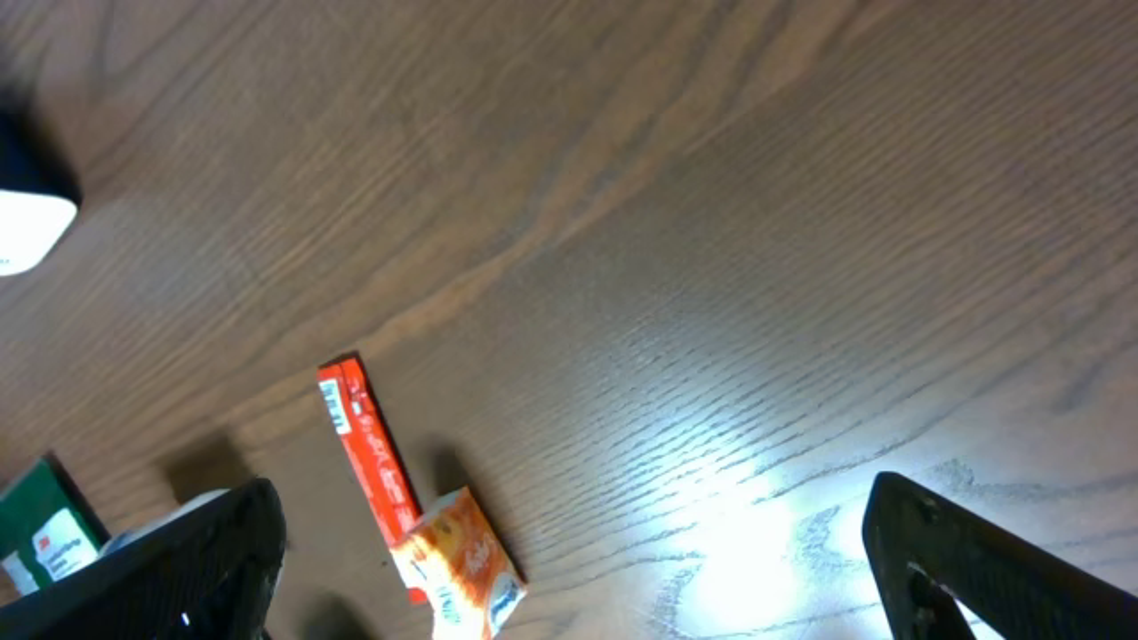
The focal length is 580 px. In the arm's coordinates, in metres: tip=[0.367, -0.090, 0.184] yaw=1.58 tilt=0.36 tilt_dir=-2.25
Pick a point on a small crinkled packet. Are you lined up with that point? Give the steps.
Small crinkled packet: pixel (452, 560)
Where the gripper would land: (680, 313)
Offset right in the image ~ -0.106 m
Offset up in the image ~ -0.129 m
Image right, in the arm's axes = (cos(yaw), sin(yaw)) = (cos(1.58), sin(1.58)) = (-0.009, 1.000)
Image up, in the arm's axes = (-sin(yaw), cos(yaw)) = (-1.000, -0.009)
Move = offset right * image right + offset up * image up = -0.106 * (-0.009, 1.000) + (-0.129) * (-1.000, -0.009) = (0.130, -0.105) m
Goal = tip + move = (0.367, -0.090) + (0.130, -0.105) = (0.497, -0.195) m
Distance to move = sqrt(0.130**2 + (-0.105)**2) = 0.167 m
Lined up (within 0.02 m)? 0.167 >= 0.02, so no
